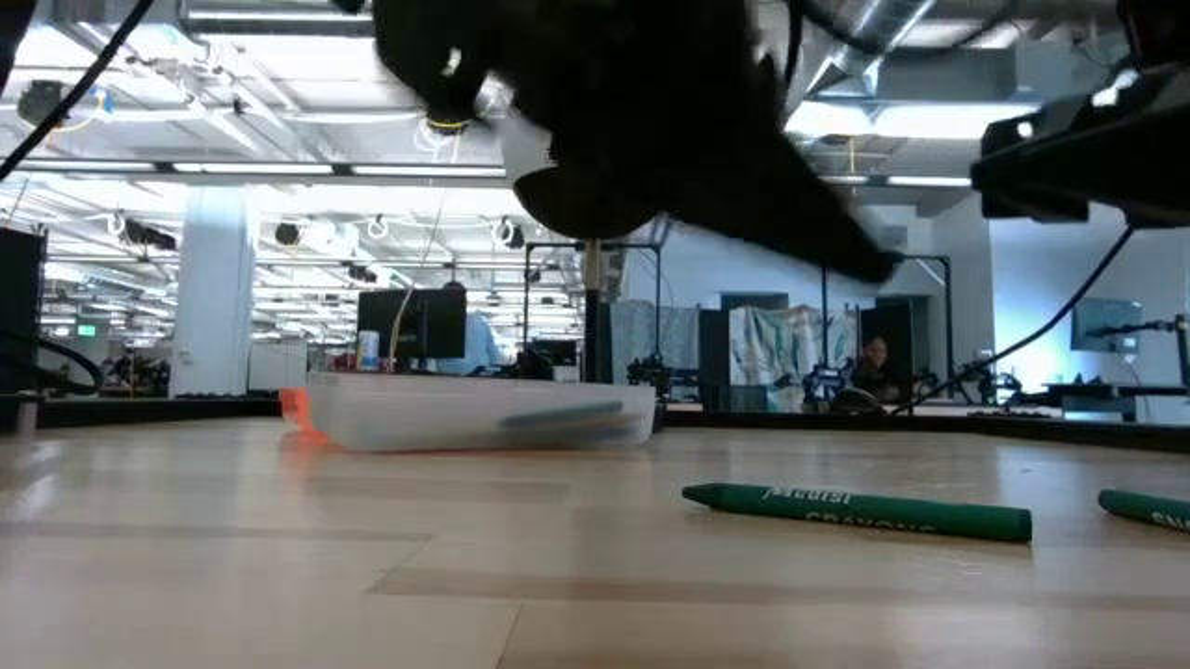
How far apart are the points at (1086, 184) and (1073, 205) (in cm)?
5.2
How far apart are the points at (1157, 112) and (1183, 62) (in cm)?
5.8
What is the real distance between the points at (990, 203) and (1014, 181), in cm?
9.8
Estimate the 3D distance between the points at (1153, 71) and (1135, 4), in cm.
3.2
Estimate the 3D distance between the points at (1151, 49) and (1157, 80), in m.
0.016
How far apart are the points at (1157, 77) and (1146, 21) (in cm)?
2.6
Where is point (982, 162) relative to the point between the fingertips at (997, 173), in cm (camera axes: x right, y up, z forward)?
0.0, 0.7, 0.9
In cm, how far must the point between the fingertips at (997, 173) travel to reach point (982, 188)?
1.2
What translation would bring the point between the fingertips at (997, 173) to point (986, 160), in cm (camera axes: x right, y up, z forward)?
0.1, 0.8, 0.9
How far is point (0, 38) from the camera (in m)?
0.352
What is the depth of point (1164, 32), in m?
0.267
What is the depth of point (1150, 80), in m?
0.282
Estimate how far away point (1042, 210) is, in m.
0.284
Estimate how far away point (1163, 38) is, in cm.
26.9
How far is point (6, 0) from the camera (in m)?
0.346
